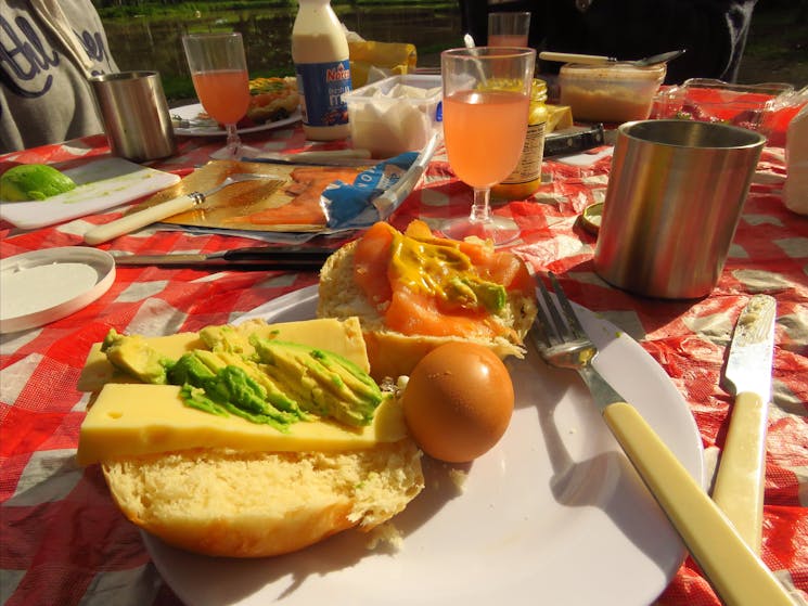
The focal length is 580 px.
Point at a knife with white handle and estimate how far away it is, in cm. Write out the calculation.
Position in the image: (747, 421)
Edges: (749, 546), (756, 295)
Apparent size = sqrt((756 - 749)^2 + (546 - 295)^2) = 251 px
Physical size ≈ 10.5 cm
Depth = focal length * physical size / apparent size = 580 * 10.5 / 251 = 24.3 cm
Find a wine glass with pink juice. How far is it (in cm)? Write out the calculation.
Position in the image: (484, 129)
Edges: (482, 237), (488, 47)
Apparent size = sqrt((488 - 482)^2 + (237 - 47)^2) = 190 px
Physical size ≈ 13.7 cm
Depth = focal length * physical size / apparent size = 580 * 13.7 / 190 = 41.8 cm
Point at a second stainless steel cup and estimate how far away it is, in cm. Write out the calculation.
Position in the image: (675, 205)
Edges: (633, 292), (709, 123)
Apparent size = sqrt((709 - 633)^2 + (292 - 123)^2) = 185 px
Physical size ≈ 10.5 cm
Depth = focal length * physical size / apparent size = 580 * 10.5 / 185 = 32.9 cm
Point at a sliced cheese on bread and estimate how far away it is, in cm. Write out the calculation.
Position in the image: (200, 428)
Edges: (82, 425), (405, 435)
Apparent size = sqrt((405 - 82)^2 + (435 - 425)^2) = 323 px
Physical size ≈ 12.2 cm
Depth = focal length * physical size / apparent size = 580 * 12.2 / 323 = 21.9 cm
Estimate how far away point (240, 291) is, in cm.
38.3
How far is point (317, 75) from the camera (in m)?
0.591
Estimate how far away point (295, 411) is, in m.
0.236
